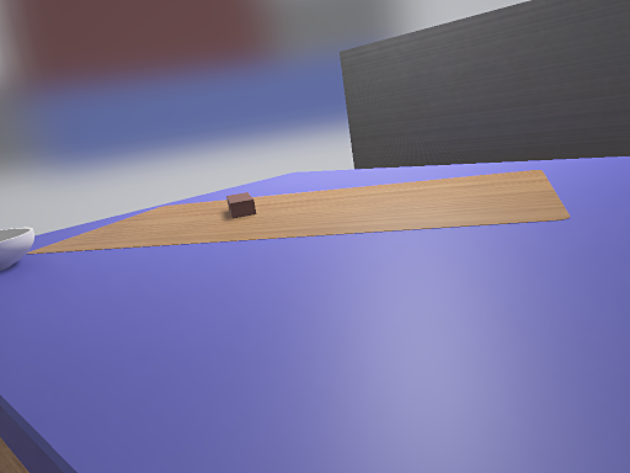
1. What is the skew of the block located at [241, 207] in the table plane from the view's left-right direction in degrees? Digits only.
77
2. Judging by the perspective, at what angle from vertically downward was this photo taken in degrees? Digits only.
77
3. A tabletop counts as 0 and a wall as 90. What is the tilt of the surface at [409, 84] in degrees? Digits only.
90
